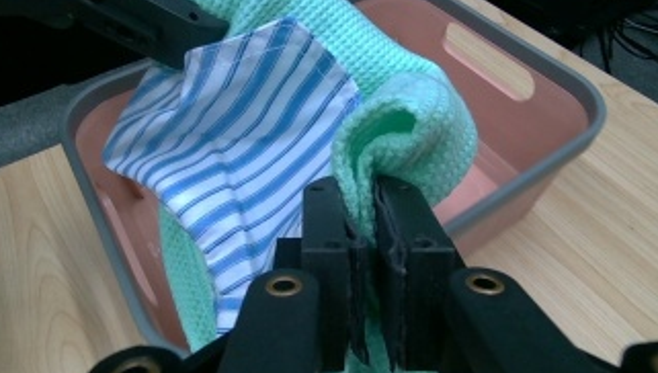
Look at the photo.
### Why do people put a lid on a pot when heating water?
A lid keeps the heat in, so the water boils sooner.

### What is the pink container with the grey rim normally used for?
It is normally used for storing or carrying household things, such as laundry.

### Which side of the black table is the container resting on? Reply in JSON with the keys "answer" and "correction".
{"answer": null, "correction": "The table is not black; it has a light wood-coloured surface."}

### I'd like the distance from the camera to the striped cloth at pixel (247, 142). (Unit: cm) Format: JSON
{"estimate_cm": 13.9}

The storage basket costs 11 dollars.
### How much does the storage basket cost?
11 dollars

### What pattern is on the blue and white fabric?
Stripes

